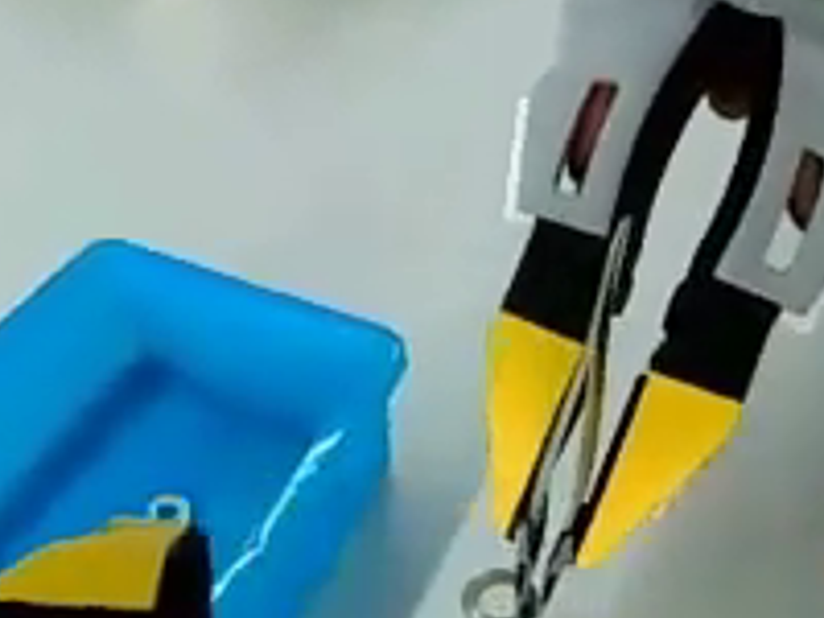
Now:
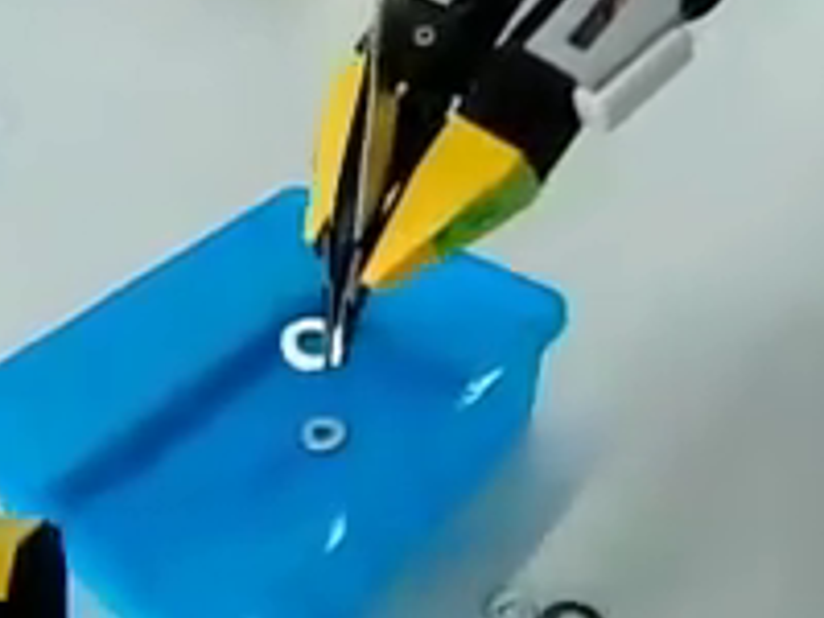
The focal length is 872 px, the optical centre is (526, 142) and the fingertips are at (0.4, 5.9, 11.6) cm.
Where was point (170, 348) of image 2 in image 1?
out of view
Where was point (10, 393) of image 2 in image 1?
out of view
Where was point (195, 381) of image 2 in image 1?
[28, 471]
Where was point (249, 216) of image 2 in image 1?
[62, 274]
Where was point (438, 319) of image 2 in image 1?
[274, 374]
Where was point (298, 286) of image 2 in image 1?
[125, 352]
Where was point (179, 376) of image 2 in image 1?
[10, 469]
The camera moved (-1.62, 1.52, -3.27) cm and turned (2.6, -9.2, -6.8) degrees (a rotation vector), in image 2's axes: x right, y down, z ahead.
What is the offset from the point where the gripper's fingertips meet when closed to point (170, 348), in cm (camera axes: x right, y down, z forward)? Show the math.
Same point in image 1: out of view, so can't triangulate
Depth: about 27.8 cm
Right of the camera: about -12.3 cm
Down from the camera: about 7.1 cm
From the fingertips = (right, down, depth) - fingertips = (-12.3, 7.1, 27.8) - (0.4, 5.9, 11.6) = (-12.7, 1.2, 16.2) cm
If I closed now, would that point be between the fingertips? no
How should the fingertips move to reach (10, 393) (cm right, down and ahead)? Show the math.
Same point in image 1: out of view, so can't triangulate
Depth: about 22.0 cm
Right of the camera: about -15.4 cm
Down from the camera: about 7.5 cm
From the fingertips = (right, down, depth) - fingertips = (-15.4, 7.5, 22.0) - (0.4, 5.9, 11.6) = (-15.8, 1.6, 10.4) cm
If I closed now, would that point be between the fingertips? no
